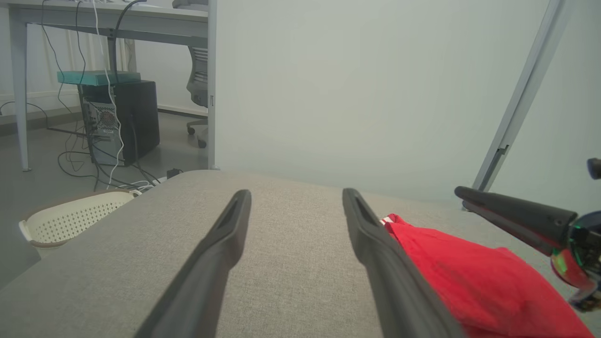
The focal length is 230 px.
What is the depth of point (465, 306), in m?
0.23
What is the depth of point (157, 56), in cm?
257.0
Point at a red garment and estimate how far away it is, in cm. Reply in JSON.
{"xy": [499, 297], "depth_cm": 24.4}
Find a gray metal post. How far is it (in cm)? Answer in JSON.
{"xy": [531, 76], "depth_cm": 66.8}
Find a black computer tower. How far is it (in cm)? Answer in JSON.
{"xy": [134, 94], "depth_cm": 121.1}
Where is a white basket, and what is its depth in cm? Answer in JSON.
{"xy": [53, 224], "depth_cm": 70.1}
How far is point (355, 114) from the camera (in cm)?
76.8
